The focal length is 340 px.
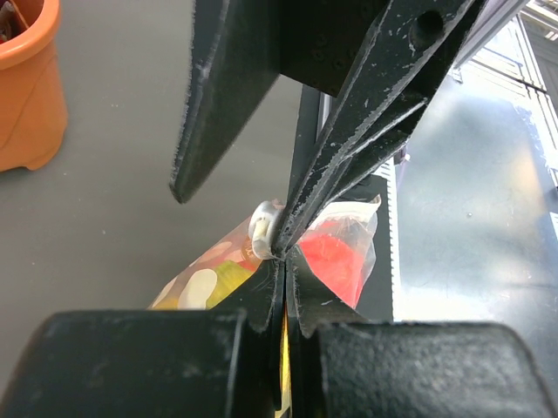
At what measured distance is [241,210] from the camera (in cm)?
42.1

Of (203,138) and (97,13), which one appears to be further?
(97,13)

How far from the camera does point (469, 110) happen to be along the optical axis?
691 mm

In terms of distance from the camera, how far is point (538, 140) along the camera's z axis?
2.412 feet

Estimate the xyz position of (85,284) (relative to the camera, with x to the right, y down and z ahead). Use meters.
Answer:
(-0.193, 0.073, 0.328)

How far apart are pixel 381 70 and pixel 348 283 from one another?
21.2 centimetres

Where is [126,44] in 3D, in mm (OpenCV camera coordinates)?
(-218, -229, 469)

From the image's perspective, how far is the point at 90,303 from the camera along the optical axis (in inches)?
12.70

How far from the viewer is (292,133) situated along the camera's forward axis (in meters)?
0.505

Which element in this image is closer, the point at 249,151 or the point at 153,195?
the point at 153,195

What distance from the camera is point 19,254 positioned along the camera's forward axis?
320 millimetres

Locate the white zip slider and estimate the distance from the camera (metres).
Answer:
(262,230), 0.122 metres

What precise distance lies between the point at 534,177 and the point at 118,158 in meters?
0.741

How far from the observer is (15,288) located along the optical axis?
0.307 metres

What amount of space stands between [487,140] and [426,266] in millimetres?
351

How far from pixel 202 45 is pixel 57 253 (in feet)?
1.029

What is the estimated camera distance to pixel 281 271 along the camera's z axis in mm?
116

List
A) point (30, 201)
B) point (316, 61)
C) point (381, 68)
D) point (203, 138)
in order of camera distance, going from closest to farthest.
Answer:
point (381, 68) → point (203, 138) → point (316, 61) → point (30, 201)
